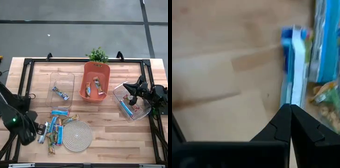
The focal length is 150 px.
The light blue bar at (292, 66): nearer than 0.055 m to the end effector's fingertips? Return a boolean.
false

